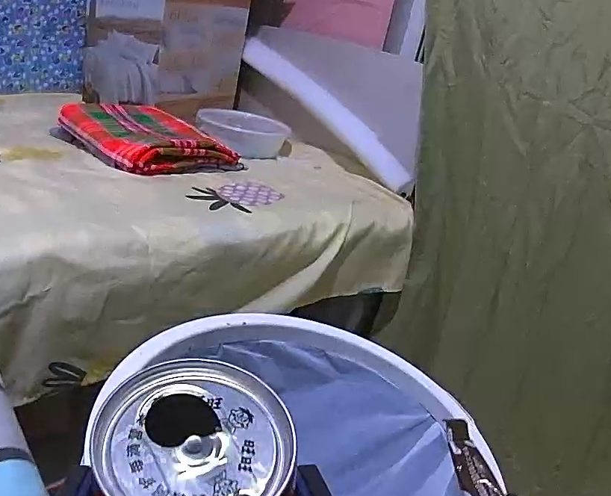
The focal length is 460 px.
[INFO] the spot at column 376, row 478 distance from viewpoint (mm): 301
[INFO] distance from camera to the spot at column 333, row 81 (mm): 1161
[INFO] the spot at column 11, row 28 z distance from camera (mm): 1051
[INFO] the spot at column 119, row 315/the spot at column 163, row 53 farther from lens: spot at column 163, row 53
[INFO] depth at the spot at column 37, row 136 (mm): 864
[INFO] the spot at column 303, row 95 camera range (mm): 1194
